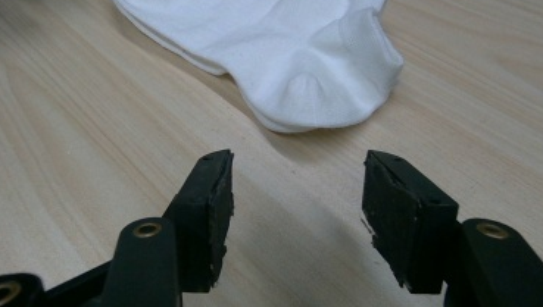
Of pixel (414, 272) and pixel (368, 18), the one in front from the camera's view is pixel (414, 272).
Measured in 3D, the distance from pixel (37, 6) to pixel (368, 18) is 0.196 m.
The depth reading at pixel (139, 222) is 0.070 m.
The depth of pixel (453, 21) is 0.182 m.
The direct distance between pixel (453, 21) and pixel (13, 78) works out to 0.240 m.
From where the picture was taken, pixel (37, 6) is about 0.194 m away.
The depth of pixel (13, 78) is 0.163 m.
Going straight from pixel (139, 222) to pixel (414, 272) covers 0.060 m.
